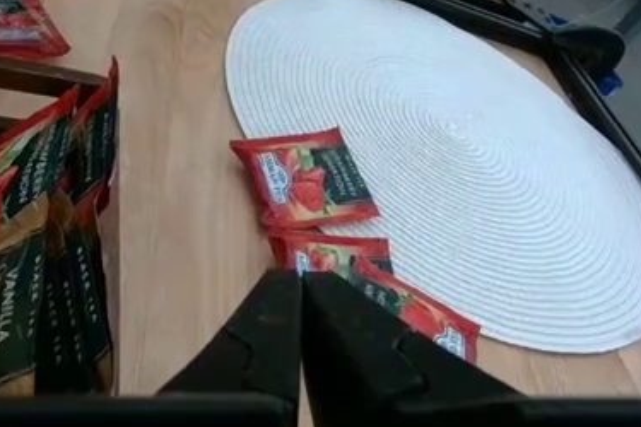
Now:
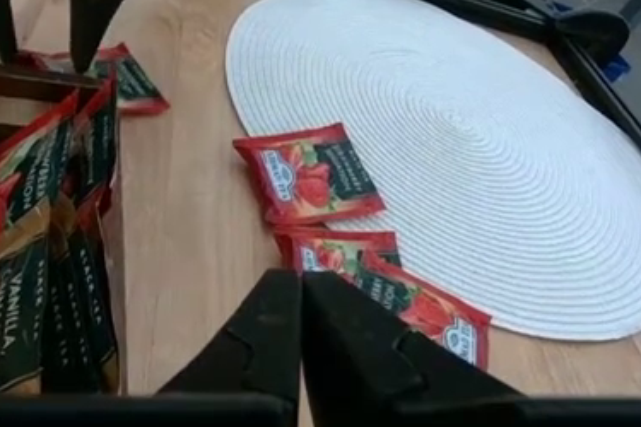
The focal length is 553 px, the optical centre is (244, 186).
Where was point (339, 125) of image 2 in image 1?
[336, 130]
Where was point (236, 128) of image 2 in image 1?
[234, 130]
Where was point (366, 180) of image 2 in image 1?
[361, 185]
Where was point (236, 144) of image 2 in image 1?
[234, 145]
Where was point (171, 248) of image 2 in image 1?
[166, 247]
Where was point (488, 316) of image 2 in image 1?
[477, 326]
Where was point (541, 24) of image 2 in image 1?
[538, 37]
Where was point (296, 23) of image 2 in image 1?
[297, 26]
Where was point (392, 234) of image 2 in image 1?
[385, 241]
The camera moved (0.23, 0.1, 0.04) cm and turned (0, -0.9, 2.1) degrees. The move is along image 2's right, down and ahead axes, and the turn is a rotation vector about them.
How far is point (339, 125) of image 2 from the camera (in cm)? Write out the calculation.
Same point in image 1: (336, 130)
Lens distortion: small
Corrected for the turn = (336, 130) rotated by (0, 0.9, -2.1) degrees = (343, 126)
Shift in x = 343 - 339 = 4 px, too small to triangulate
Depth by eye ≈ 34.6 cm
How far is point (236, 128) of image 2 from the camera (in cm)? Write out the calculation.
Same point in image 1: (234, 130)
Lens distortion: small
Corrected for the turn = (234, 130) rotated by (0, 0.9, -2.1) degrees = (241, 130)
Shift in x = 241 - 236 = 5 px, too small to triangulate
Depth by eye ≈ 34.0 cm
